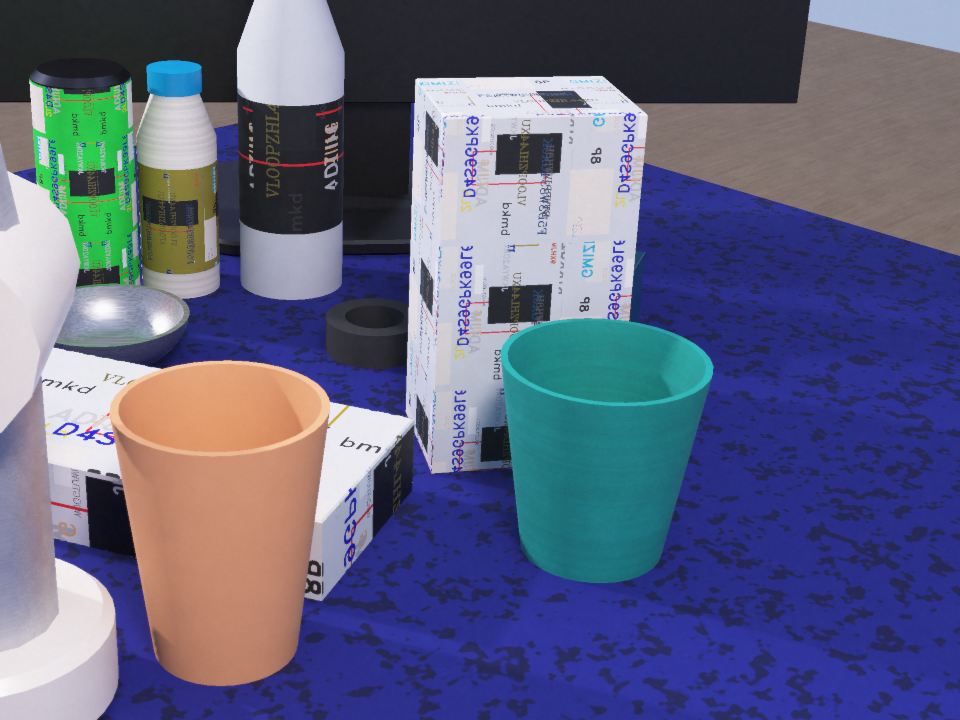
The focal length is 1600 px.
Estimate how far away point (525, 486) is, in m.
0.657
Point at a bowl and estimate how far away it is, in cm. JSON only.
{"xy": [123, 322], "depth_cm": 86.4}
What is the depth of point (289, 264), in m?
0.918
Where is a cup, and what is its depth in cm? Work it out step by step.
Pixel: (597, 451)
Opposite edges: (602, 319), (629, 579)
Size in the image = sqrt((629 - 602)^2 + (579 - 319)^2) = 261 px
Physical size: about 11.2 cm
Distance = focal length * physical size / size in the image = 1600 * 11.2 / 261 = 68.7 cm
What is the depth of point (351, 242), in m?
0.993
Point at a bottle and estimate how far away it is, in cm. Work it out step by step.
Pixel: (178, 184)
Opposite edges: (138, 181), (217, 178)
Size in the image = sqrt((217 - 138)^2 + (181 - 178)^2) = 79 px
Physical size: about 4.4 cm
Distance = focal length * physical size / size in the image = 1600 * 4.4 / 79 = 89.1 cm
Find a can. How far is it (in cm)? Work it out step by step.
Pixel: (89, 161)
Opposite edges: (79, 58), (89, 284)
Size in the image = sqrt((89 - 79)^2 + (284 - 58)^2) = 226 px
Physical size: about 12.2 cm
Distance = focal length * physical size / size in the image = 1600 * 12.2 / 226 = 86.4 cm
